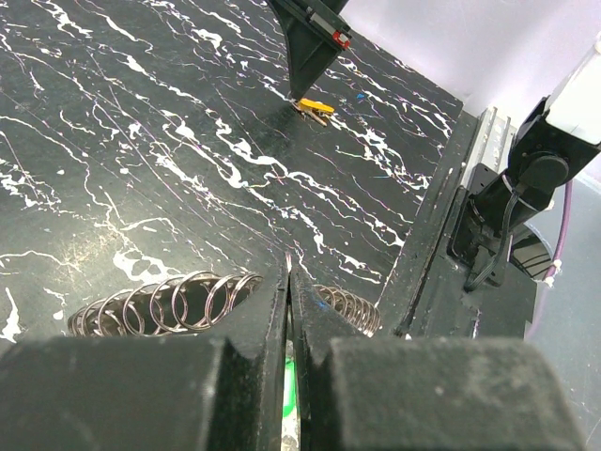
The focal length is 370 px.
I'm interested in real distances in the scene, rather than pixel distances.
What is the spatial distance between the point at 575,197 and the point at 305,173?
47.6 centimetres

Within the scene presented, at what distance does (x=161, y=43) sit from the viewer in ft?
1.453

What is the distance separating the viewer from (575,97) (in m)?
0.329

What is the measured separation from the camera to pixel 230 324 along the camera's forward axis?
8.4 centimetres

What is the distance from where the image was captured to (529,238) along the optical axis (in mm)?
484

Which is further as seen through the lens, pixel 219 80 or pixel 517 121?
pixel 517 121

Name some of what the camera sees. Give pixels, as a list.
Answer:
- wire coil ring (160, 303)

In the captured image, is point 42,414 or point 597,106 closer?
point 42,414

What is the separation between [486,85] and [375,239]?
1.427ft

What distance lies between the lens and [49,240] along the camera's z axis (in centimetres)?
27.2

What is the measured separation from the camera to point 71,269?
0.267 metres

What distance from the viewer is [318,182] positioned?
1.324 ft

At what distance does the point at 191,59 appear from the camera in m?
0.446

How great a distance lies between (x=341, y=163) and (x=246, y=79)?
0.162 meters

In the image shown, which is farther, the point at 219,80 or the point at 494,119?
the point at 494,119

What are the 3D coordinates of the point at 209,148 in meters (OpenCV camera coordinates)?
(-0.086, -0.081, 0.376)

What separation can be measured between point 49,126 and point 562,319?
572 millimetres

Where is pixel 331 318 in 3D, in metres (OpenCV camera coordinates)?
(0.009, 0.022, 0.088)
